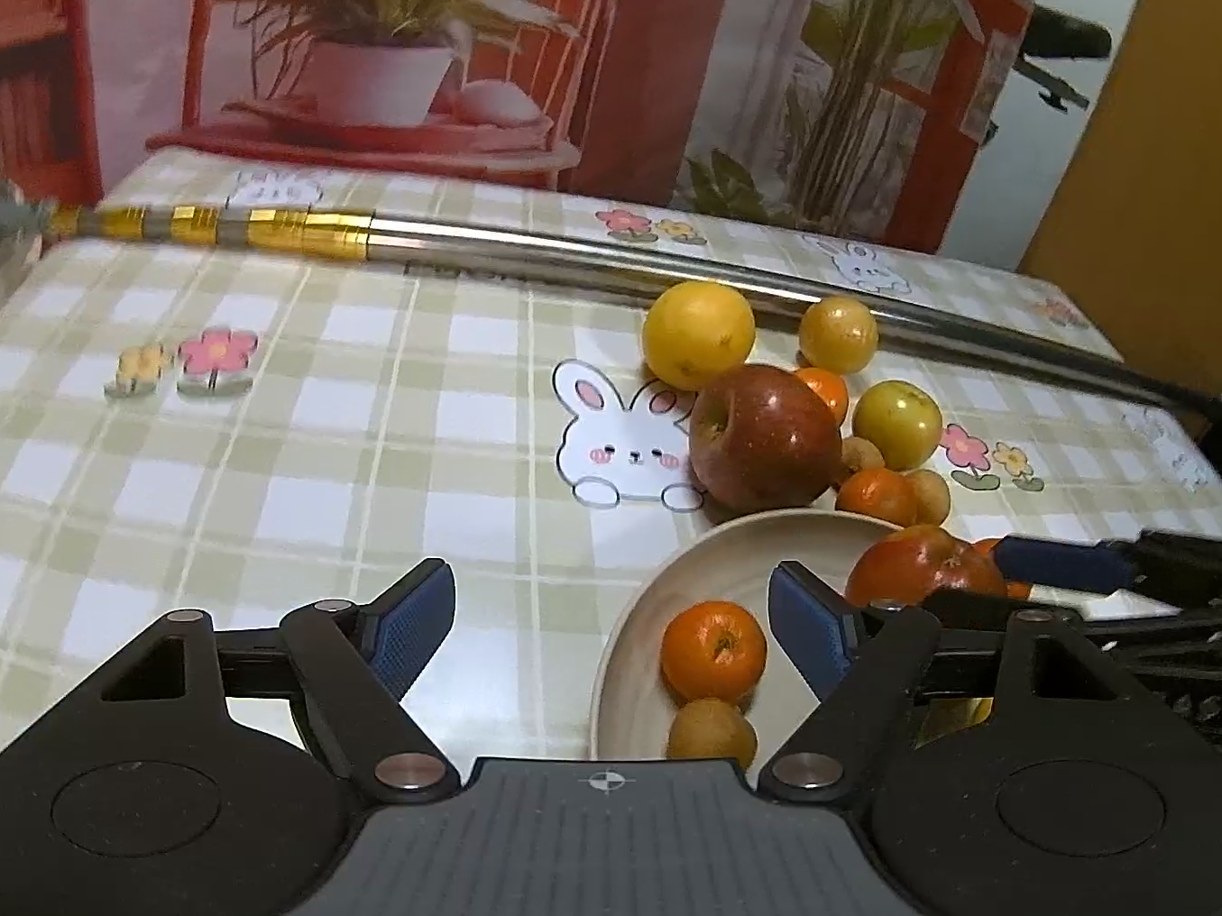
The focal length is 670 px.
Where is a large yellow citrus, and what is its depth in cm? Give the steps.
Location: (699, 329)
Endpoints: (645, 361), (746, 301)
Size in the image = sqrt((746 - 645)^2 + (361 - 301)^2) = 117 px
Physical size: about 5.8 cm
Distance = focal length * physical size / size in the image = 670 * 5.8 / 117 = 33.2 cm
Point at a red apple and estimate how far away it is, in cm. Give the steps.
Location: (764, 435)
Endpoints: (689, 445), (838, 428)
Size in the image = sqrt((838 - 689)^2 + (445 - 428)^2) = 150 px
Physical size: about 6.1 cm
Distance = focal length * physical size / size in the image = 670 * 6.1 / 150 = 27.2 cm
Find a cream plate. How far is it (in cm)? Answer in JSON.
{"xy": [729, 565], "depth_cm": 23.7}
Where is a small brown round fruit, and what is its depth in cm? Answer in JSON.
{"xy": [709, 728], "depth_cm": 17.9}
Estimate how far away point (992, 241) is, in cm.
96.9
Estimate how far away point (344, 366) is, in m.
0.296
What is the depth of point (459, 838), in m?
0.050
